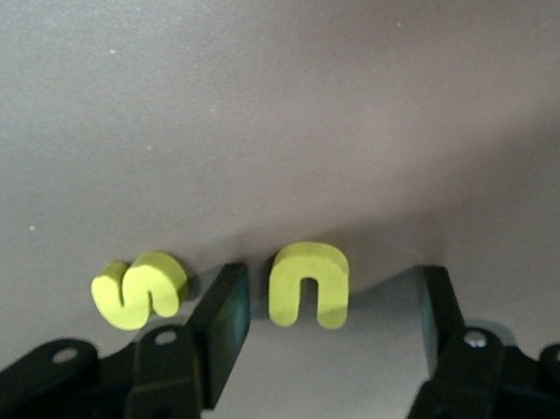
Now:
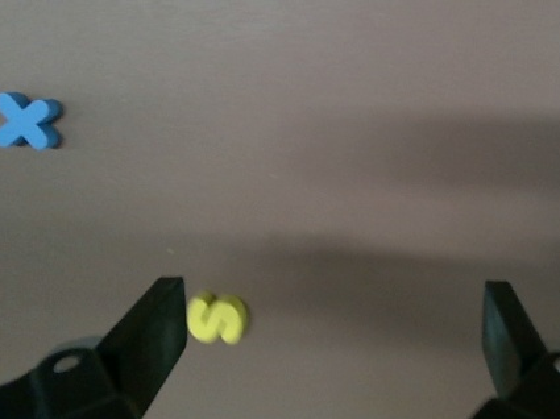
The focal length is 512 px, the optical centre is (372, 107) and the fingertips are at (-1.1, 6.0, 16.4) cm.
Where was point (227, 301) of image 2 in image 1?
[147, 264]
